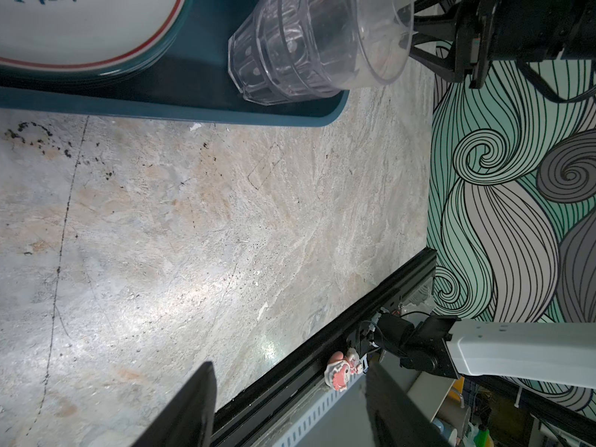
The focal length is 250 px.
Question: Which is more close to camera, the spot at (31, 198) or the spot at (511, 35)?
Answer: The spot at (31, 198).

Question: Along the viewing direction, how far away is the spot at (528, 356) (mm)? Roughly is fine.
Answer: 296 millimetres.

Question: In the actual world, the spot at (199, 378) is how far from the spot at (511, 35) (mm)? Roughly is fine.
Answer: 345 millimetres.

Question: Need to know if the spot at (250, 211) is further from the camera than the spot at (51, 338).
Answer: Yes.

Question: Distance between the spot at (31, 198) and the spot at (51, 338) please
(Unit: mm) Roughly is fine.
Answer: 95 millimetres.

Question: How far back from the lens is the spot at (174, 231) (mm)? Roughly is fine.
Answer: 225 millimetres.

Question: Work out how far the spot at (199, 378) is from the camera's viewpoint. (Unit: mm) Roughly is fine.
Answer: 80 millimetres.

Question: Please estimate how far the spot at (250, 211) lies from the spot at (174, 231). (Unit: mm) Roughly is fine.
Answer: 82 millimetres.

